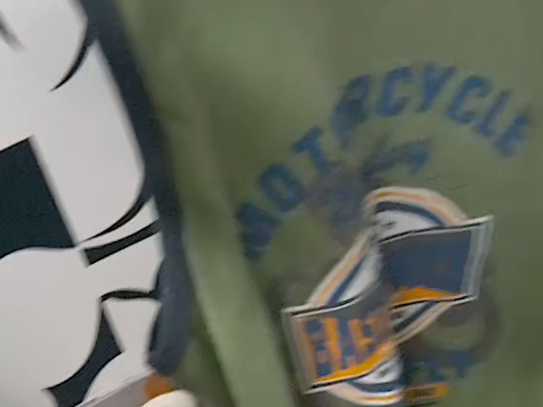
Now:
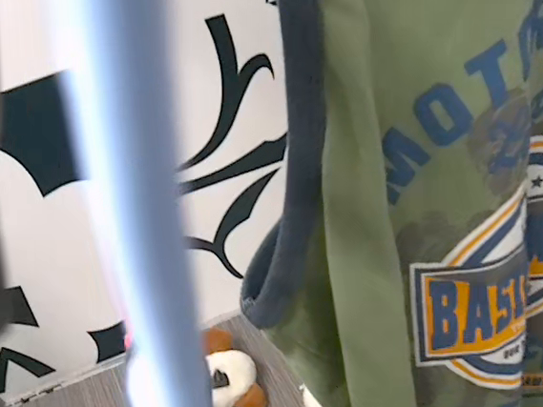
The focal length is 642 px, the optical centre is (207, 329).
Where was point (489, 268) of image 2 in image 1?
[348, 304]
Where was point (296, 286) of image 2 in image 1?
[185, 338]
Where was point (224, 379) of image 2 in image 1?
out of view
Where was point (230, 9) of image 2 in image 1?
hidden
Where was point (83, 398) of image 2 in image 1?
out of view
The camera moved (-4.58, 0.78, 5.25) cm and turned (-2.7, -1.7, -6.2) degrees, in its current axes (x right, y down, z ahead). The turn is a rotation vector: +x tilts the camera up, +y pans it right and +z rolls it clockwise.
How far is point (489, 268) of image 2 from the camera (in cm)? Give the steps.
In image 1: (348, 304)
Lens distortion: small
With the camera's turn undone = (348, 304) rotated by (2.7, 1.7, 6.2) degrees = (372, 290)
Parallax in x = 372 - 489 = -117 px
Pixels from centre = 372 - 207 = 165 px
Depth = (focal length * move right - pixels from centre * move ahead) / parallax = (642 * (-4.58) - 165 * 5.25) / (-117) = (-2940.36 - 866.25) / (-117) = -3806.61 / (-117) = 32.5 cm
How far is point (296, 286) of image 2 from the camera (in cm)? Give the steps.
In image 1: (185, 338)
Lens distortion: small
With the camera's turn undone = (185, 338) rotated by (2.7, 1.7, 6.2) degrees = (205, 306)
Parallax in x = 205 - 296 = -91 px
Pixels from centre = 205 - 207 = -2 px
Depth = (focal length * move right - pixels from centre * move ahead) / parallax = (642 * (-4.58) - (-2) * 5.25) / (-91) = (-2940.36 - (-10.5)) / (-91) = -2929.86 / (-91) = 32.2 cm
